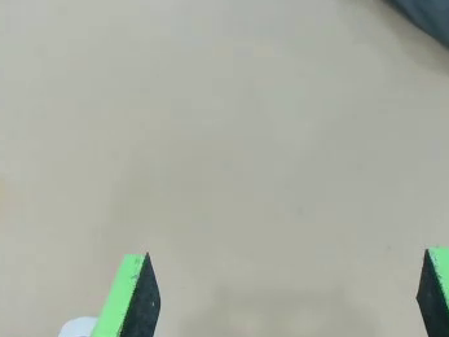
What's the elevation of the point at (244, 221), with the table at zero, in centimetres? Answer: 0.0 cm
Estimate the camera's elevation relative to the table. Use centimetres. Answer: 42.0 cm
